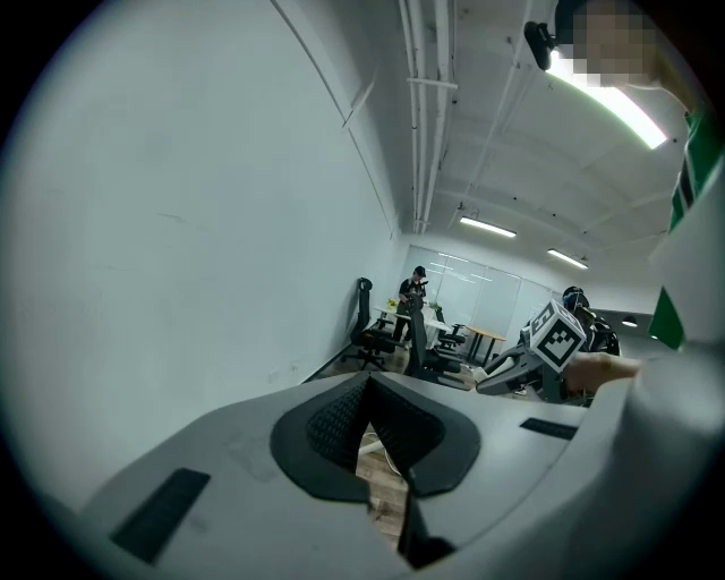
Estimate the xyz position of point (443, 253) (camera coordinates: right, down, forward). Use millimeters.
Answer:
(1959, -901, 4076)

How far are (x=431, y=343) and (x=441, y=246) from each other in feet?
8.756

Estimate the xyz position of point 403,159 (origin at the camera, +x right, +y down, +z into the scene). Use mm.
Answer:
(611, -2110, 2358)

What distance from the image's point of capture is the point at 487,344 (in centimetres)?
330.9

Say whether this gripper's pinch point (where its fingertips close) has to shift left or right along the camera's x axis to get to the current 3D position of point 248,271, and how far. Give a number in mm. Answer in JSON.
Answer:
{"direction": "left", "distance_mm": 515}

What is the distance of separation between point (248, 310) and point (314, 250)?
556mm

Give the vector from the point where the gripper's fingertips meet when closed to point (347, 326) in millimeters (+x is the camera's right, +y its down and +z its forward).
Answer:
(-250, 435, 2030)

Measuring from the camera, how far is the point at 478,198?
2979 millimetres

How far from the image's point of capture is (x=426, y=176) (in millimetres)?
2141

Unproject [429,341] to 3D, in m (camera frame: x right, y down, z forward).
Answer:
(0.986, 0.823, 2.498)

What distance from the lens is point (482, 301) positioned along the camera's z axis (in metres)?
3.812

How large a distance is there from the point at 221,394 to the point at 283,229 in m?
0.864

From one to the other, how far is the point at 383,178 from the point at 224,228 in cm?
191.7

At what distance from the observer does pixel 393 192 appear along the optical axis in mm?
2462

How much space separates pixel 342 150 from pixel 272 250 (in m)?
0.850

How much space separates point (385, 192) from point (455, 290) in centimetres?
304.5

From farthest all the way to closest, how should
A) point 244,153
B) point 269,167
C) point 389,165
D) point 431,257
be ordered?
point 431,257 > point 389,165 > point 269,167 > point 244,153

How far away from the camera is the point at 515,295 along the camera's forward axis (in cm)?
357.7

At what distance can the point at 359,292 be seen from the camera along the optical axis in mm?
2007

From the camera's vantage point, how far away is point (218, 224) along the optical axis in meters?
0.465

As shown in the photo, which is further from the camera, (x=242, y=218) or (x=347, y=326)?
(x=347, y=326)

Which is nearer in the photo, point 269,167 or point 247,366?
point 269,167

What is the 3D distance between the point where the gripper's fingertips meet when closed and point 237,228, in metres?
0.719

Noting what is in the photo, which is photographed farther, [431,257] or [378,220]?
[431,257]

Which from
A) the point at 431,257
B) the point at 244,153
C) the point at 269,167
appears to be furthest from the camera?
the point at 431,257

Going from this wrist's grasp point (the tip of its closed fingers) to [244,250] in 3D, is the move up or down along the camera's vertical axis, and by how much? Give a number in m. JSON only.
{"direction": "up", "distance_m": 0.207}

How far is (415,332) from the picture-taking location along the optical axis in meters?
1.156
